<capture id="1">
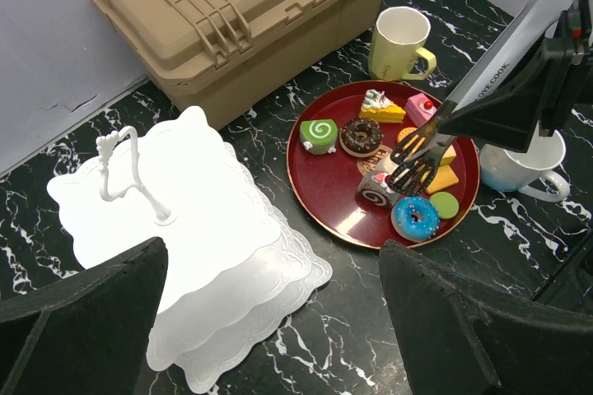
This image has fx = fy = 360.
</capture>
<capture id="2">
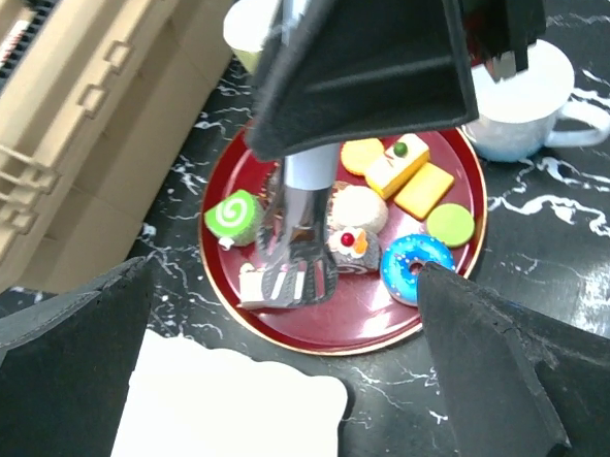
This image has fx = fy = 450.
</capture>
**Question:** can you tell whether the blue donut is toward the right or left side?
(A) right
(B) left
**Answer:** (A) right

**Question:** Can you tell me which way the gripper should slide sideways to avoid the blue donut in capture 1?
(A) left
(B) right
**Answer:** (A) left

